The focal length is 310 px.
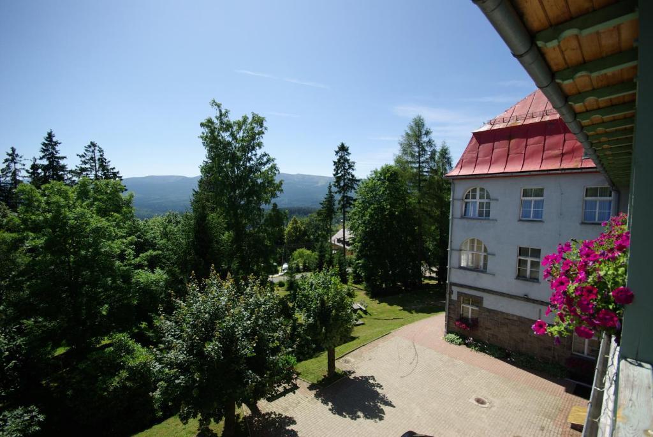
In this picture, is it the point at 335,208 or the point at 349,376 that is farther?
the point at 335,208

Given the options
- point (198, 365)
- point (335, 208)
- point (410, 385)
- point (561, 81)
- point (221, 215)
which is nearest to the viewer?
point (561, 81)

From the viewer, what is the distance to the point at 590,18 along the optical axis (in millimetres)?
2398

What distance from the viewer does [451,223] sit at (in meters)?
17.2

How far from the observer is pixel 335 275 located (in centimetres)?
1448

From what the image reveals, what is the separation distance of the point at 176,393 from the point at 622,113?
35.7ft

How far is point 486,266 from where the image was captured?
16.1 meters

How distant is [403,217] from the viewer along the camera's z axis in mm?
30969

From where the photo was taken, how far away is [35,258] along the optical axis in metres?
14.5

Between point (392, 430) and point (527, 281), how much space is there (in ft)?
30.3

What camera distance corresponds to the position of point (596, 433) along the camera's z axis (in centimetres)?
445

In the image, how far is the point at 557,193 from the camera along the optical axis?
44.4ft

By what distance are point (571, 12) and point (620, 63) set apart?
0.95 metres

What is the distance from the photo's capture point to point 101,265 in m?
15.7

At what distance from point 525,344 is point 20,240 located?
26.1 m

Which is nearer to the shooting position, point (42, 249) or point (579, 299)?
point (579, 299)

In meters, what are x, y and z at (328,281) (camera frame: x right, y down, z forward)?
(0.10, 2.81, 13.62)

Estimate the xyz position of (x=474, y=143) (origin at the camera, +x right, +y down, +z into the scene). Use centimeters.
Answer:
(805, -407, 1667)

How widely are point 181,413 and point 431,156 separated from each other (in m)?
30.9

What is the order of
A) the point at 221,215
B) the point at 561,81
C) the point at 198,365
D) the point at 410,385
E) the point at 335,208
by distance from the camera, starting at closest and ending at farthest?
the point at 561,81 → the point at 198,365 → the point at 410,385 → the point at 221,215 → the point at 335,208

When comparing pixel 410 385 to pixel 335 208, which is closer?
pixel 410 385

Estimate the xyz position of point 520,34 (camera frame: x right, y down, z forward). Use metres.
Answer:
(1.57, -1.49, 2.47)

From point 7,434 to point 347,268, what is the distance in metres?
33.2
